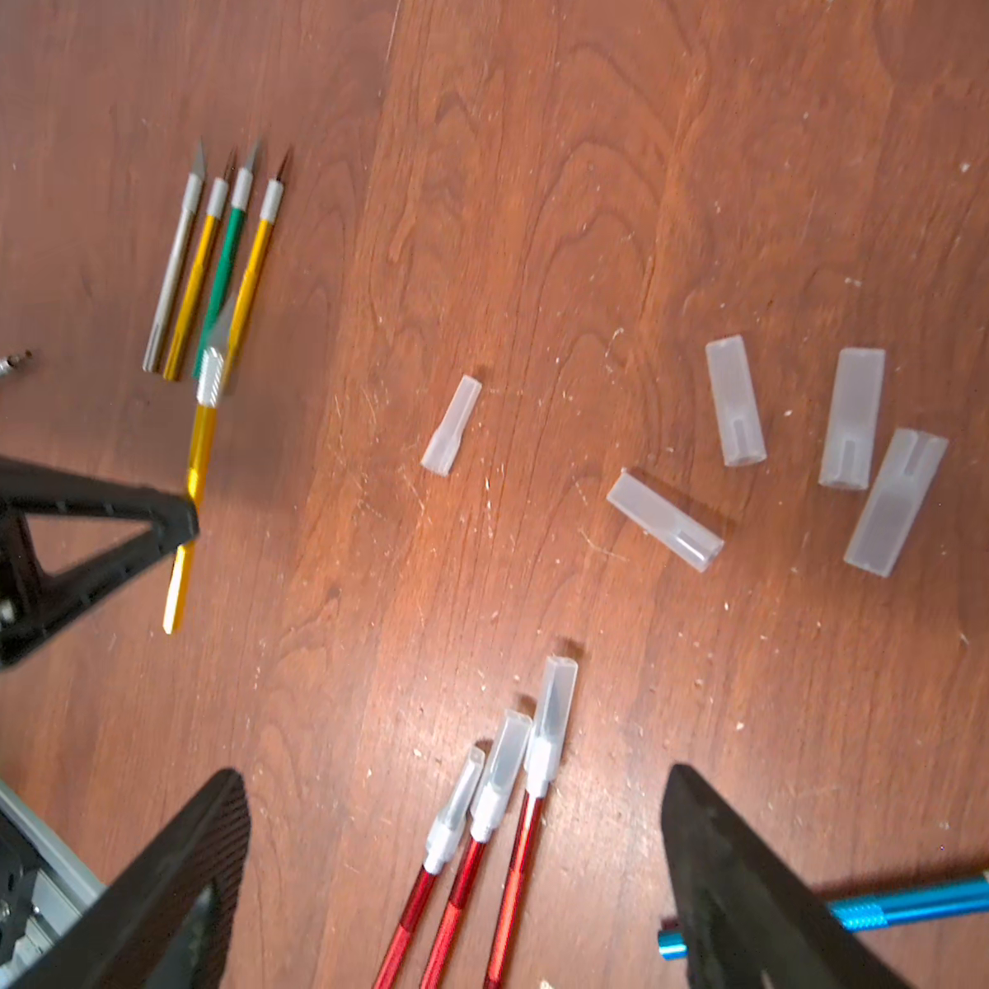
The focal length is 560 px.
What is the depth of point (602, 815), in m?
0.20
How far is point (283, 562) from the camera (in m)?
0.28
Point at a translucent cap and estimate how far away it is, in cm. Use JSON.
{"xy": [546, 743], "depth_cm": 20.4}
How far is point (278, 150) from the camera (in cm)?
30.8
